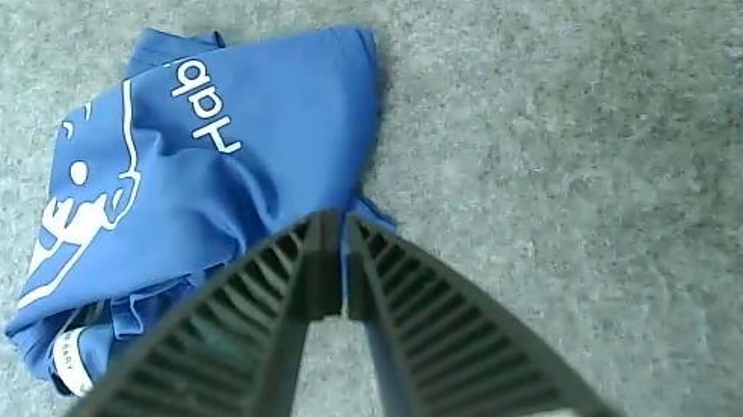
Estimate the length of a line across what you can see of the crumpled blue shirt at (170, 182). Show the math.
True size ≈ 19.1 cm
Endpoints: (31, 257), (378, 70)
Apparent size = √((378 − 31)² + (257 − 70)²) = 394 px
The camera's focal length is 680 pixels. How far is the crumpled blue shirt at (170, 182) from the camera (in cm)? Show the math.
Depth = focal length × true size / apparent size = 680 × 19.1 / 394 = 33.0 cm
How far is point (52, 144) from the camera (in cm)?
38.3
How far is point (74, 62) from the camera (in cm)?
39.4
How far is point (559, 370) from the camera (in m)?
0.09
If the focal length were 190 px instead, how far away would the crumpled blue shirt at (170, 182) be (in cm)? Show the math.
Depth = focal length × true size / apparent size = 190 × 19.1 / 394 = 9.2 cm
